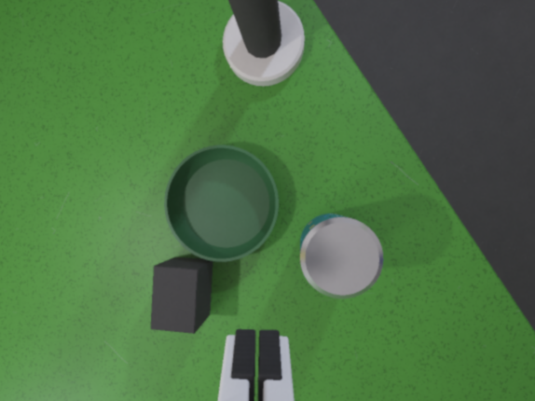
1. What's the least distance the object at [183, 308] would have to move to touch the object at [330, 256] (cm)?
10.3
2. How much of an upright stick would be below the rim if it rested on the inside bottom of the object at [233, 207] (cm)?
2.8
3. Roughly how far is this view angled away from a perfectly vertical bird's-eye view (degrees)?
5
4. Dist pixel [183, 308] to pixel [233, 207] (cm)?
12.5
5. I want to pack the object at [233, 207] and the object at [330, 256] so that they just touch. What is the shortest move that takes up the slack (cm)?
3.1
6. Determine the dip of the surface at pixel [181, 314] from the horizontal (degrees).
0
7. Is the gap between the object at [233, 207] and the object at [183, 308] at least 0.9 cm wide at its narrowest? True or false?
false
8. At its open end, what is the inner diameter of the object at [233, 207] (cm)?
12.0
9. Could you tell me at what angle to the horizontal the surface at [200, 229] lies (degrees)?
0
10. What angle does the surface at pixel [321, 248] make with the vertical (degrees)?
90
